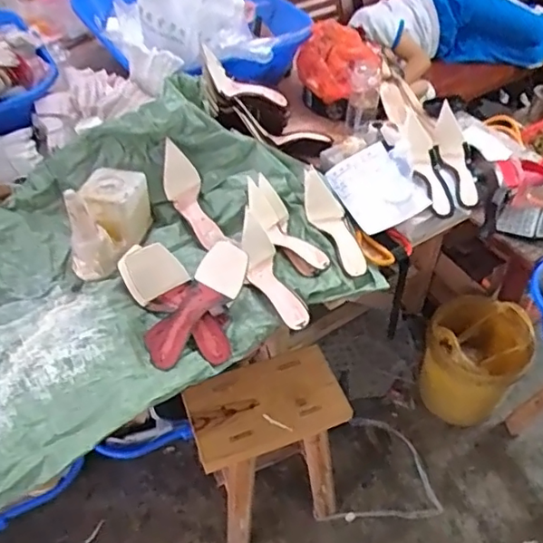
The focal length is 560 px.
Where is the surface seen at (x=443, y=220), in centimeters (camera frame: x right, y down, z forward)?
(34.9, -10.3, 114.6)

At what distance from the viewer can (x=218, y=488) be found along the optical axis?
4.790 feet

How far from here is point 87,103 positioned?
1.212m

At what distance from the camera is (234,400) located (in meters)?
1.203

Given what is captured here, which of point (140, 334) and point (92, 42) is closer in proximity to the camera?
point (140, 334)

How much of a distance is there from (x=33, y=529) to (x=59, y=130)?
100.3cm

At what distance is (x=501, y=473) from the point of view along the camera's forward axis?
155.7 cm

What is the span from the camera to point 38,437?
0.844 meters

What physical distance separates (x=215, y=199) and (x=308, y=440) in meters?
0.539

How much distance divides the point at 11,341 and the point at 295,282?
50.9 cm

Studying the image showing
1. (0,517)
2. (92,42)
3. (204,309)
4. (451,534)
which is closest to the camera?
(204,309)

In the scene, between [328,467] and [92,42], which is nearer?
[328,467]

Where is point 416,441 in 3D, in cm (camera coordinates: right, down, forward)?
(40.9, 48.0, 159.3)

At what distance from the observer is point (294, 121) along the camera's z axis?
4.805 feet

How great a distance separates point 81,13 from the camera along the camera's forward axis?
5.176ft

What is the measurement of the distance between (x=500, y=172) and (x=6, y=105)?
1.051 m

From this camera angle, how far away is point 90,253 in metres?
1.021

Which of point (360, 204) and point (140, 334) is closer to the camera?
point (140, 334)

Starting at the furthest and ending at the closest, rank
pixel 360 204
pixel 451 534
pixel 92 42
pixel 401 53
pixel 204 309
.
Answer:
pixel 401 53, pixel 92 42, pixel 451 534, pixel 360 204, pixel 204 309

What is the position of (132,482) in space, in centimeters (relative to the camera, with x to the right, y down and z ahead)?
(-37.6, 57.2, 152.8)

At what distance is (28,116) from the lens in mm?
1236

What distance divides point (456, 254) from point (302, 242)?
82.9 cm

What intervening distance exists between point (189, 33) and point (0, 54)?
1.361 ft
